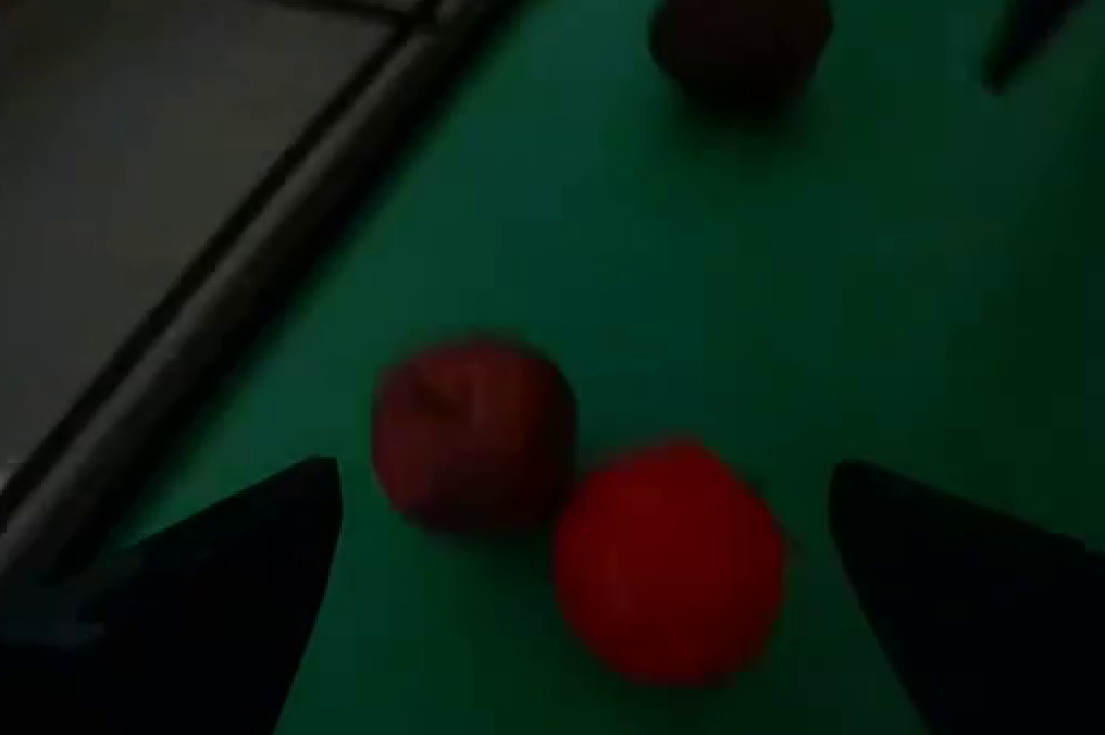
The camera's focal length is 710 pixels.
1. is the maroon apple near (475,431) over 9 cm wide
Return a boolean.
False
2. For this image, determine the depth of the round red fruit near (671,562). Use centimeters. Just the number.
18
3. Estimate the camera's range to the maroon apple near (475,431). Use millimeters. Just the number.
201
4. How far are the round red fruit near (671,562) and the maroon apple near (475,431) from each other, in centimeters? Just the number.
6
